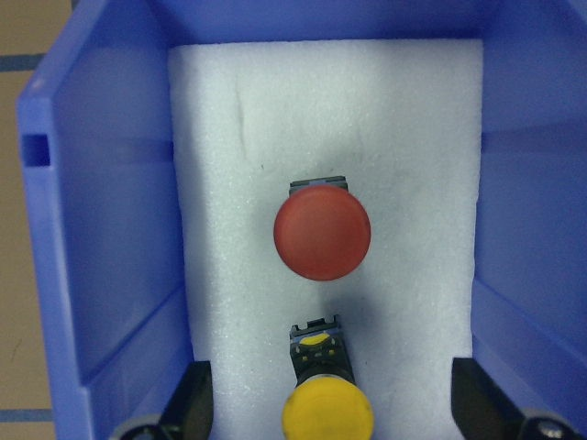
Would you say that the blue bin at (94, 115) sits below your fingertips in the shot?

No.

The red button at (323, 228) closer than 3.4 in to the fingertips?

Yes.

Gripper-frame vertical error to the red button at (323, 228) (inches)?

2.1 in up.

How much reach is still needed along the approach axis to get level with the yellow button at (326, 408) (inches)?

0.5 in.

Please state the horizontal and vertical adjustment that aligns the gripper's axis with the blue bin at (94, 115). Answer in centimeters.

8.8 cm left, then 9.7 cm up.

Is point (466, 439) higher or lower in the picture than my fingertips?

Lower.

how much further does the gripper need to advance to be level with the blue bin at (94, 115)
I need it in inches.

0.4 in.

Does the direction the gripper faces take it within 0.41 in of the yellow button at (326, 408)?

No.

